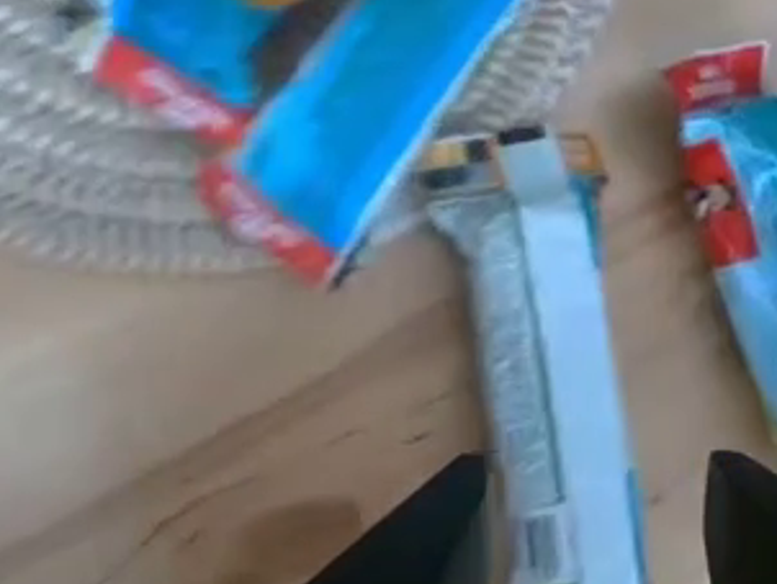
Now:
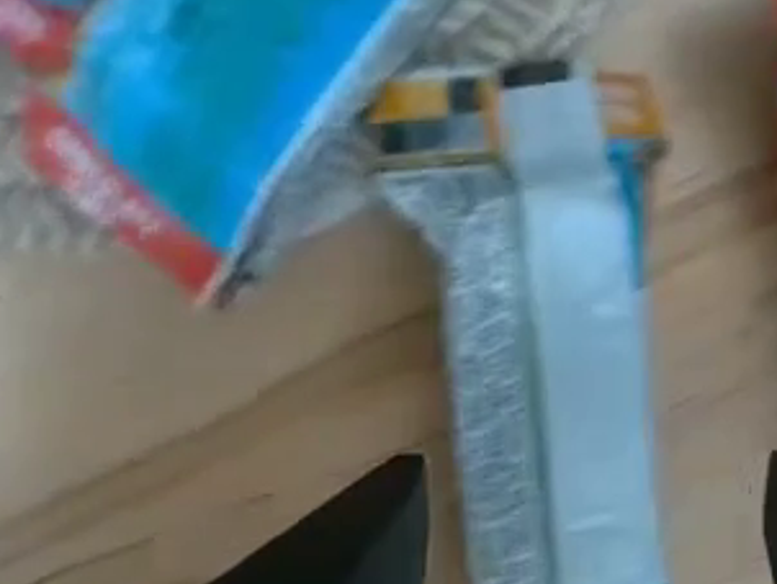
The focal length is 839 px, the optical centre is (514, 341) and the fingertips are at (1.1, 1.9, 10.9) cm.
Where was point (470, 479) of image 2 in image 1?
[498, 397]
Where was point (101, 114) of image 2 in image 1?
[261, 171]
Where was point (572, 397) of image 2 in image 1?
[562, 339]
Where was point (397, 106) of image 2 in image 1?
[435, 160]
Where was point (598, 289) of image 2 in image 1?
[572, 270]
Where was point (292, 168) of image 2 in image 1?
[384, 197]
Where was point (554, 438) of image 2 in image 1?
[552, 366]
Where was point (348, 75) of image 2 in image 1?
[419, 140]
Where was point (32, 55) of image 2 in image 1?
[219, 138]
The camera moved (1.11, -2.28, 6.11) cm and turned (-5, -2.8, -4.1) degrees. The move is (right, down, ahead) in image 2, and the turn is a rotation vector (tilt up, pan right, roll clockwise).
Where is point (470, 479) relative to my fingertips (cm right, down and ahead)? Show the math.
Same point in image 1: (498, 397)
Lens distortion: small
With the camera's turn undone = (498, 397) rotated by (5, 2.8, 4.1) degrees = (538, 324)
Shift in y = 324 − 479 = -155 px
Pixels from centre = 324 − 341 = -17 px
Depth = (focal length × move down − pixels from centre × move ahead) / shift = (839 × (-2.28) − (-17) × 6.11) / (-155) = (-1912.92 − (-103.87)) / (-155) = -1809.05 / (-155) = 11.7 cm
Right of the camera = (x − centre x) × depth / focal length = (470 − 514) × 11.7 / 839 = -0.6 cm
Down from the camera = (y − centre y) × depth / focal length = (479 − 341) × 11.7 / 839 = 1.9 cm
Offset = (right, down, depth) − fingertips = (-0.6, 1.9, 11.7) − (1.1, 1.9, 10.9) = (-1.7, 0.0, 0.8) cm
Between the fingers? maybe
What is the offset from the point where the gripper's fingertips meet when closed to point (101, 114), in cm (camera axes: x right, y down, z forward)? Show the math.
Same point in image 1: (261, 171)
Lens distortion: small
With the camera's turn undone = (261, 171) rotated by (5, 2.8, 4.1) degrees = (315, 80)
Shift in x = 315 − 101 = 214 px
Pixels from centre = 315 − 514 = -199 px
Depth = (focal length × move right − pixels from centre × move ahead) / shift = (839 × 1.11 − (-199) × 6.11) / 214 = (931.29 − (-1215.89)) / 214 = 2147.18 / 214 = 10.0 cm
Right of the camera = (x − centre x) × depth / focal length = (101 − 514) × 10.0 / 839 = -4.9 cm
Down from the camera = (y − centre y) × depth / focal length = (114 − 341) × 10.0 / 839 = -2.7 cm
Offset = (right, down, depth) − fingertips = (-4.9, -2.7, 10.0) − (1.1, 1.9, 10.9) = (-6.0, -4.6, -0.9) cm
Between the fingers? no
